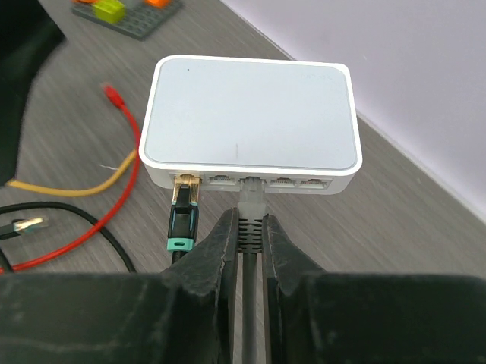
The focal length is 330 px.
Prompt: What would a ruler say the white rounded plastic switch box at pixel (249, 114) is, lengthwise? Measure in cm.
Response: 10 cm

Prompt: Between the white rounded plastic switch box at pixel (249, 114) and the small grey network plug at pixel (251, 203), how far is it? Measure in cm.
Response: 4 cm

